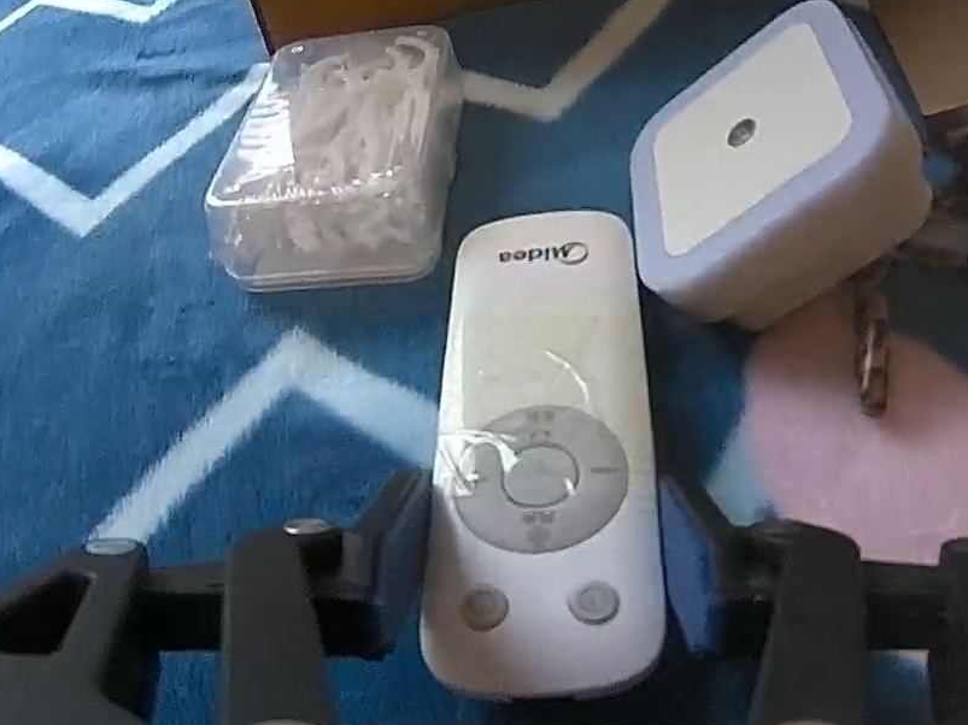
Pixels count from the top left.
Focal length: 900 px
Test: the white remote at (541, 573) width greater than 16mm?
Yes
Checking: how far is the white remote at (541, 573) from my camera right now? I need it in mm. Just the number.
135
